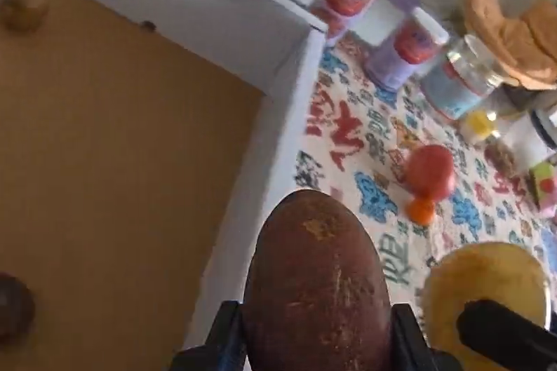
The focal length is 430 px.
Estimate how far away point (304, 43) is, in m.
0.389
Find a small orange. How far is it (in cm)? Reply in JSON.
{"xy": [421, 211], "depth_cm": 48.5}
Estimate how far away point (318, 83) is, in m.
0.529
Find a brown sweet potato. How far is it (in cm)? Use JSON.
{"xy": [316, 294], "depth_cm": 10.3}
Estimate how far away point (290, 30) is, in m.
0.394
